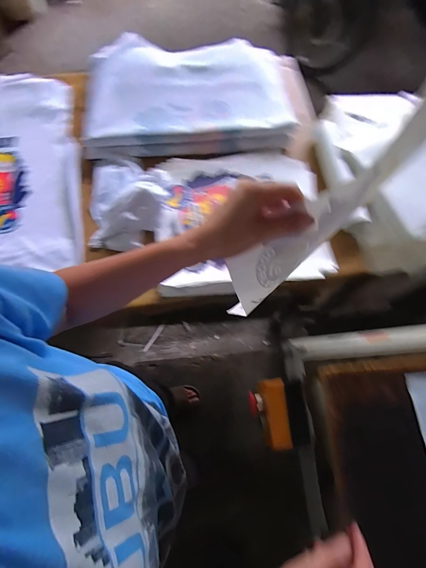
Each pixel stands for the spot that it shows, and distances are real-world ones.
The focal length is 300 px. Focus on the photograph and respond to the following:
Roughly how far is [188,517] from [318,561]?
86.7 cm

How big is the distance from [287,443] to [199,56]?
1.028 meters

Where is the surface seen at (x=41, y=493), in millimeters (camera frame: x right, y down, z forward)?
(-107, 131, 173)

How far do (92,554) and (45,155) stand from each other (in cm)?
90.6

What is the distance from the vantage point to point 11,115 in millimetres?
873

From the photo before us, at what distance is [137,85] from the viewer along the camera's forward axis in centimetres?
87.1

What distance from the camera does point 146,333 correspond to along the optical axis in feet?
4.621

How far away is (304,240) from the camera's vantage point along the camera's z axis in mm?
345

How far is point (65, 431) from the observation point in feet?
0.693

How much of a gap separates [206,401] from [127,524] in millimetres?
1039

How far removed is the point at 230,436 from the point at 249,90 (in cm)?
114.1

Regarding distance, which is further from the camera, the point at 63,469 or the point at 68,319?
the point at 68,319

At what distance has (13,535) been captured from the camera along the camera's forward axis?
0.149 metres

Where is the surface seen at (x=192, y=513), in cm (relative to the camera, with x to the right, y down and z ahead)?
(-7.1, 80.0, 95.6)

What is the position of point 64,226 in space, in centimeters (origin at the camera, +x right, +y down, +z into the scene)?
(-36.0, -13.3, 74.1)

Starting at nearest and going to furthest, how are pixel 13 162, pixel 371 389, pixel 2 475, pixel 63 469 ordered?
1. pixel 2 475
2. pixel 63 469
3. pixel 371 389
4. pixel 13 162

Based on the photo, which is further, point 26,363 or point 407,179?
point 407,179

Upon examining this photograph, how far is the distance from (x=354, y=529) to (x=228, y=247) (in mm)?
343

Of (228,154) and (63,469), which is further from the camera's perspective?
(228,154)

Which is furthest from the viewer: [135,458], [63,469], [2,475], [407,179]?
[407,179]

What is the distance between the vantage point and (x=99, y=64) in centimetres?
90.3

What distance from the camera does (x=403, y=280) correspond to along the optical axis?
130.1 centimetres

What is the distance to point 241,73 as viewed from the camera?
897mm
